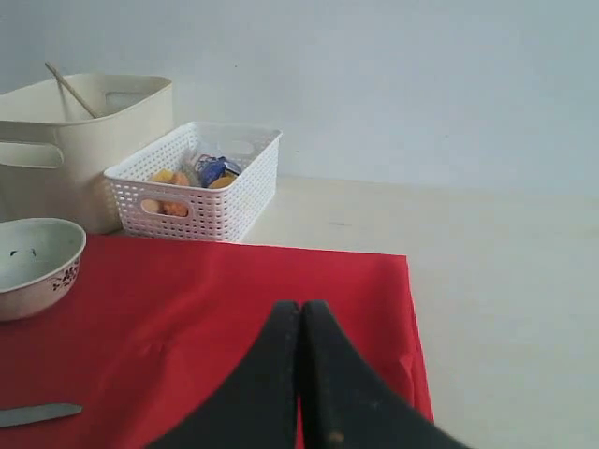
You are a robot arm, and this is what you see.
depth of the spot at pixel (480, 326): 42cm
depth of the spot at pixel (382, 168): 68cm
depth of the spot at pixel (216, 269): 47cm
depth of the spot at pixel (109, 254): 49cm
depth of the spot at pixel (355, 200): 64cm
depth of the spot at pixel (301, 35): 61cm
